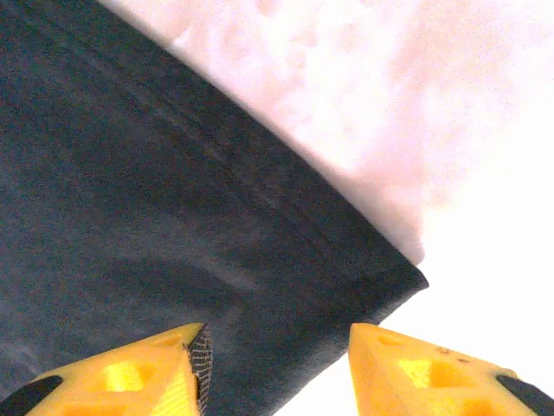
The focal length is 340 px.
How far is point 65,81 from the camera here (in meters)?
0.135

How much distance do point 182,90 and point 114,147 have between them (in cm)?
4.0

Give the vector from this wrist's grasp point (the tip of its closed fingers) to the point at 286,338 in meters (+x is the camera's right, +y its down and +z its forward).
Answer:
(0.004, 0.020, 0.055)

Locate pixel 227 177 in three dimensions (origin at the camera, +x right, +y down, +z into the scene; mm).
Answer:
(-19, -13, 127)

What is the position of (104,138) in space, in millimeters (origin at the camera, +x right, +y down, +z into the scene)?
(-71, -30, 139)

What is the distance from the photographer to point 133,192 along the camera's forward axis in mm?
142

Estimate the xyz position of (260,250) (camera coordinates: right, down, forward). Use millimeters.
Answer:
(-6, 15, 135)

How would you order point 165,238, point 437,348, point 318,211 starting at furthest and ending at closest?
point 165,238
point 318,211
point 437,348

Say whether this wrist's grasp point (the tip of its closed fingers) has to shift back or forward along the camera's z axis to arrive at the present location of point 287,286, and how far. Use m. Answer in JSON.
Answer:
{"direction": "forward", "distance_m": 0.045}

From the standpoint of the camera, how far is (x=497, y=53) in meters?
0.090

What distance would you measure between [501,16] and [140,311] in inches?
7.08

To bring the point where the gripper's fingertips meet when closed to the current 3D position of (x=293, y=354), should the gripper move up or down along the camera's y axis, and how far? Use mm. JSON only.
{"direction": "down", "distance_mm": 28}

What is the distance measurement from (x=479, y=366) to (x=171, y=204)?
11.4 cm

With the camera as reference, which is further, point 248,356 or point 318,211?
point 248,356

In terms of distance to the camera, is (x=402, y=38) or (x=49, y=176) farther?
(x=49, y=176)

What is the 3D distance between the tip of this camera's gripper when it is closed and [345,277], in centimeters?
4.5

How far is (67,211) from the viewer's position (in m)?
0.160

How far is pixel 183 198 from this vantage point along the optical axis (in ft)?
0.445

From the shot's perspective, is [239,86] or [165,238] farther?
[165,238]

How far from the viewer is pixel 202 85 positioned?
0.120 metres

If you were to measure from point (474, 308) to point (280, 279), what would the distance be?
71mm

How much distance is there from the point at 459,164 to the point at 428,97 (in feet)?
0.074

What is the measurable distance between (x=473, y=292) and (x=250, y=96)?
0.103 meters

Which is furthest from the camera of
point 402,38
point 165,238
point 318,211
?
point 165,238

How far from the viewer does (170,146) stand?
0.129 metres

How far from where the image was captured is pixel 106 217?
15.3cm

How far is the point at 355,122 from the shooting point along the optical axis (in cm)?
10.9
